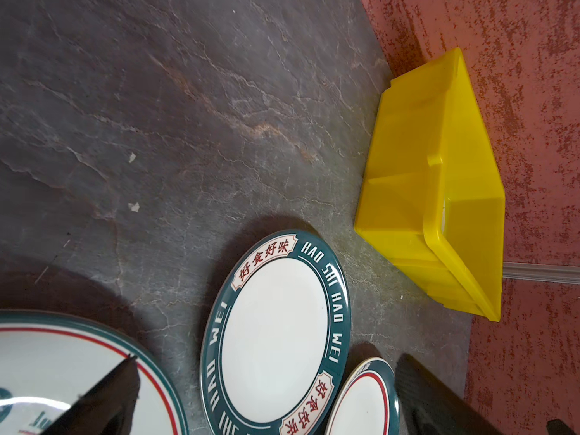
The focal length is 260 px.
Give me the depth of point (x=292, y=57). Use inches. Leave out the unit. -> 10.7
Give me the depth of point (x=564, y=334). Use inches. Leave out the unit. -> 27.8
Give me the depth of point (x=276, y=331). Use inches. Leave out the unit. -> 9.2
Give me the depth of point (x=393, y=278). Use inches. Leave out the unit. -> 16.7
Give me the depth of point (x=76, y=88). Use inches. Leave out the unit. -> 5.5
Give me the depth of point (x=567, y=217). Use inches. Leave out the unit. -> 24.0
